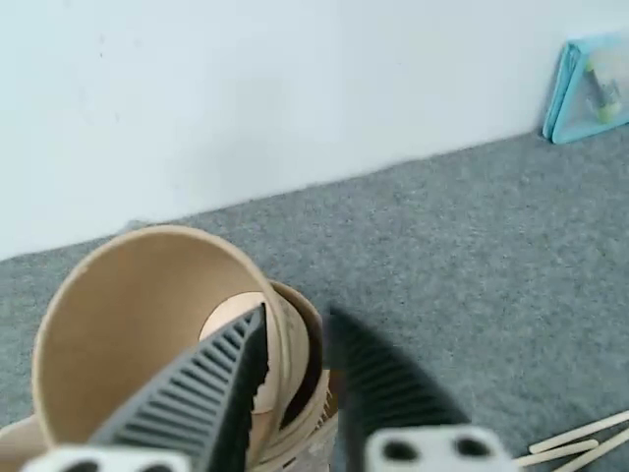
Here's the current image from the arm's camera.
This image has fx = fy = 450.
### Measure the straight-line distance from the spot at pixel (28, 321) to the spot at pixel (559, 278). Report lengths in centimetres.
42.6cm

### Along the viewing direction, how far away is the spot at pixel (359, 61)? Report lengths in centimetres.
37.5cm

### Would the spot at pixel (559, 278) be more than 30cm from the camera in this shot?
yep

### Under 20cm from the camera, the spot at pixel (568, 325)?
nope

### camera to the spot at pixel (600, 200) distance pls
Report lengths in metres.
0.396m

